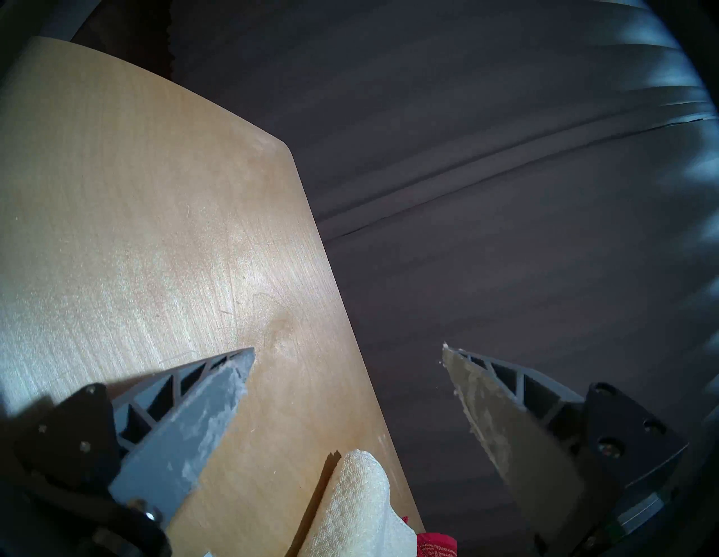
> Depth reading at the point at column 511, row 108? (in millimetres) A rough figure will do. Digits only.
761
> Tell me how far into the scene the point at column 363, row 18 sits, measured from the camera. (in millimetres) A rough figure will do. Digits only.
836
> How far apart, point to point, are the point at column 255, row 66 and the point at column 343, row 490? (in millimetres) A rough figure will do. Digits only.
1323
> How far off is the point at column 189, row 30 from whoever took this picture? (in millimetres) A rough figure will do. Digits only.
1006
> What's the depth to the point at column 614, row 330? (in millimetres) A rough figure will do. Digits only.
764
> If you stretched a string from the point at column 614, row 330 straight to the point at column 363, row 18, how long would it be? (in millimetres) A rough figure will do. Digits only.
1381
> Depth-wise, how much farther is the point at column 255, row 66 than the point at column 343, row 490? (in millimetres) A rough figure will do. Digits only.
740
